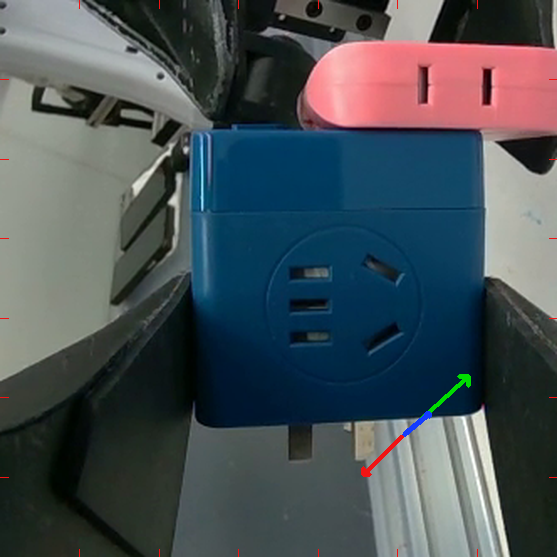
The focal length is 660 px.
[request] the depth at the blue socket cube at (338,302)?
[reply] about 12.8 centimeters
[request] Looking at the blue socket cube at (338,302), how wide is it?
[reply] about 5.7 centimeters
